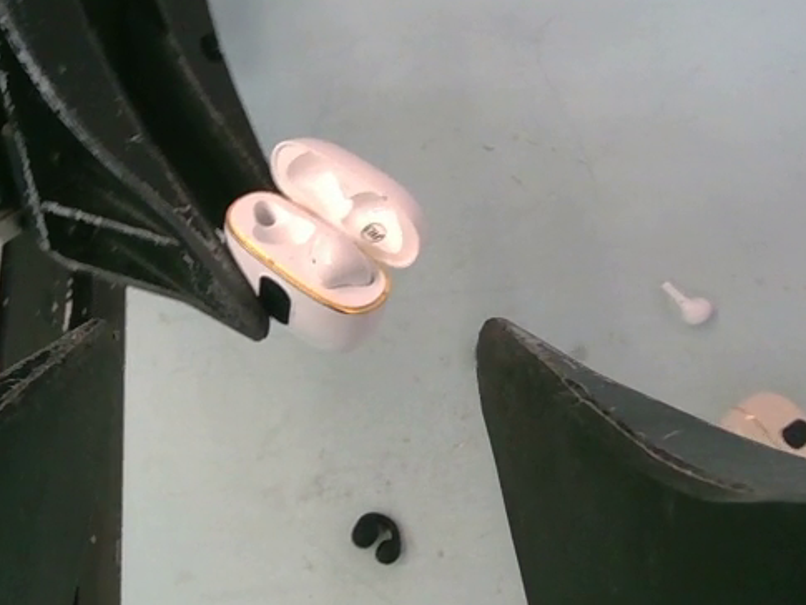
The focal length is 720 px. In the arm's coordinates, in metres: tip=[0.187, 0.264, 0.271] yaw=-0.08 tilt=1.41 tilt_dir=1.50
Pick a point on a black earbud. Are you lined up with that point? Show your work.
Black earbud: pixel (378, 529)
Going straight down, the gripper lands at: (314, 531)
Offset right in the image ≈ 0.032 m
Offset up in the image ≈ 0.001 m
Image right, in the arm's axes = (cos(yaw), sin(yaw)) = (cos(-0.08), sin(-0.08)) = (0.997, -0.080)
Image up, in the arm's axes = (-sin(yaw), cos(yaw)) = (0.080, 0.997)
Move = offset right × image right + offset up × image up = 0.032 × (0.997, -0.080) + 0.001 × (0.080, 0.997) = (0.032, -0.002) m
Target = tip + move = (0.187, 0.264) + (0.032, -0.002) = (0.219, 0.262) m
Length of the move = √(0.032² + (-0.002)²) = 0.032 m
Lined up (within 0.02 m)? 0.032 ≥ 0.02, so no
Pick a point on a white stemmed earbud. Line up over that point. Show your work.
White stemmed earbud: pixel (695, 309)
Going straight down, the gripper lands at: (314, 531)
Offset right in the image ≈ 0.224 m
Offset up in the image ≈ 0.118 m
Image right, in the arm's axes = (cos(yaw), sin(yaw)) = (cos(-0.08), sin(-0.08)) = (0.997, -0.080)
Image up, in the arm's axes = (-sin(yaw), cos(yaw)) = (0.080, 0.997)
Move = offset right × image right + offset up × image up = 0.224 × (0.997, -0.080) + 0.118 × (0.080, 0.997) = (0.233, 0.100) m
Target = tip + move = (0.187, 0.264) + (0.233, 0.100) = (0.420, 0.364) m
Length of the move = √(0.233² + 0.100²) = 0.254 m
Lined up already (within 0.02 m)? 0.254 ≥ 0.02, so no
